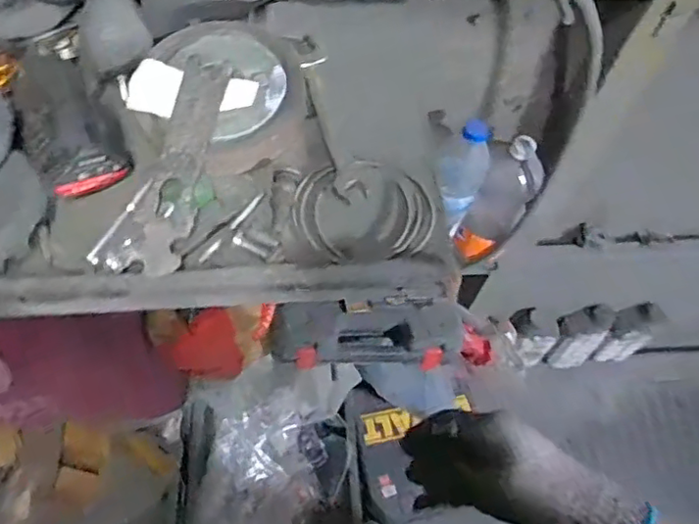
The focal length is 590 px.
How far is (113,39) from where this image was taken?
0.351 m

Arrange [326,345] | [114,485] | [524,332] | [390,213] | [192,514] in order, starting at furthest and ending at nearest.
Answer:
[524,332] → [192,514] → [114,485] → [326,345] → [390,213]

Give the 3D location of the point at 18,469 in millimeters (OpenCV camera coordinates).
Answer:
(-557, 344, 998)

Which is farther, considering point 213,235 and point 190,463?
point 190,463

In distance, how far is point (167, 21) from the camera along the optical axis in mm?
375

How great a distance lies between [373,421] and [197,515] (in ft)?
1.347

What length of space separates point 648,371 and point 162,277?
4.720ft

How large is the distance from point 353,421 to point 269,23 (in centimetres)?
99.5

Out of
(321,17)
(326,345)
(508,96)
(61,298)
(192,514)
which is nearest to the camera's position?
(61,298)

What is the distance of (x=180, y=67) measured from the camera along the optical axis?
0.355m

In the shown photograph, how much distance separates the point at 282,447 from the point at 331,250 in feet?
3.391

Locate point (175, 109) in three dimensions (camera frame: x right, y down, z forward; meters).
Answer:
(-0.106, -0.094, 0.346)

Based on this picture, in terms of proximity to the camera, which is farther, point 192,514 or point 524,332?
point 524,332

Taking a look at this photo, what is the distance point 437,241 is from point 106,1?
10.00 inches

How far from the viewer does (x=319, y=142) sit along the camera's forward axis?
37.9 centimetres

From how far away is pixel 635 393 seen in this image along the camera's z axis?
1.447 metres

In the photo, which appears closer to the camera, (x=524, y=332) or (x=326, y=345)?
(x=326, y=345)

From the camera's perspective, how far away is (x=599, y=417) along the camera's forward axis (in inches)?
54.98

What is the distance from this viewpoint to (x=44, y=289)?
318 mm

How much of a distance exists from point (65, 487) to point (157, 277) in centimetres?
90.2

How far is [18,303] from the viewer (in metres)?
0.316

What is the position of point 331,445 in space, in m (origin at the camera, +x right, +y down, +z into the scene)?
(-0.041, 0.381, 1.283)

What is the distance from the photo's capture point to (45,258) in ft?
1.105
